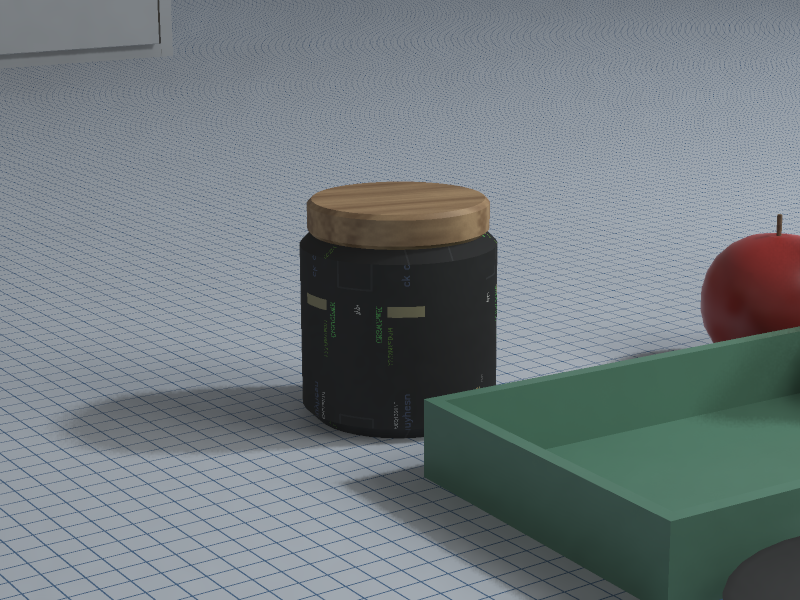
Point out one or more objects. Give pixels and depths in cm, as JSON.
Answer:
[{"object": "jar", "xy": [395, 303], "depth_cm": 69.1}]

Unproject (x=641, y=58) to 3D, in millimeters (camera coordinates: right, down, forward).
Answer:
(309, -309, 2124)

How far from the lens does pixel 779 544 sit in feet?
1.808

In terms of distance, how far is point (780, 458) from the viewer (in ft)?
2.221

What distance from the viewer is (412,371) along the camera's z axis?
2.293 ft

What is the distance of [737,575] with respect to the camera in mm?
527

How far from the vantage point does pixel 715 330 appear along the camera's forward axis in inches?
31.16

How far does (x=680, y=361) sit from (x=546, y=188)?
22.02 inches

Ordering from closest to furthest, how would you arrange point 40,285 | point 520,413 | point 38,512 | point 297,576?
point 297,576, point 38,512, point 520,413, point 40,285

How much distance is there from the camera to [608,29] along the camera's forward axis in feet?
8.227

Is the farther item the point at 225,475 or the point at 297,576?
the point at 225,475

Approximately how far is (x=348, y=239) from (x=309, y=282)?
3.1cm

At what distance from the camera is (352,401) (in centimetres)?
70.7

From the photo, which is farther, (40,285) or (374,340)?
(40,285)

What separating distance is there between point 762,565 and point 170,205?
0.746 meters

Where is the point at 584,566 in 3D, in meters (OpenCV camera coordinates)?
(0.064, 0.093, 0.579)

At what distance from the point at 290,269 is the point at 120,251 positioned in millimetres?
124

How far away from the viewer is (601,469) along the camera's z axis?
2.184ft
